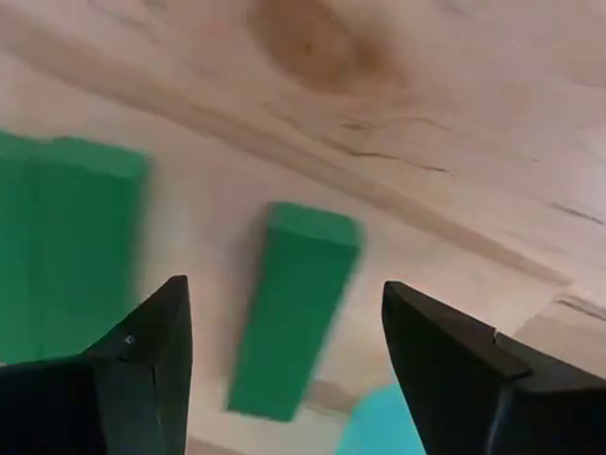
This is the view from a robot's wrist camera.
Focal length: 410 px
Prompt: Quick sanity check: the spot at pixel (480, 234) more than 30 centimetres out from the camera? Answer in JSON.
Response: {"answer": false}

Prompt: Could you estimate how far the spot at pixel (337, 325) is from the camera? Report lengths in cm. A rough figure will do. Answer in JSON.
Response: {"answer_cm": 14}

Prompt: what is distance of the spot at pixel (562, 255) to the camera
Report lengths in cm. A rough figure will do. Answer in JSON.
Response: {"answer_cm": 12}

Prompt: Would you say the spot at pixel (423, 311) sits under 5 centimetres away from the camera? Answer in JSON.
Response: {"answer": false}

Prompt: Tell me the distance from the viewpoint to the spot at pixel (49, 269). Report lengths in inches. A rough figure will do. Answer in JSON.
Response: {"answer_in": 4}

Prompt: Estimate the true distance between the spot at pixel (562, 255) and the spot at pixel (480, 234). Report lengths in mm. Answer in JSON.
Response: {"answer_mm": 26}

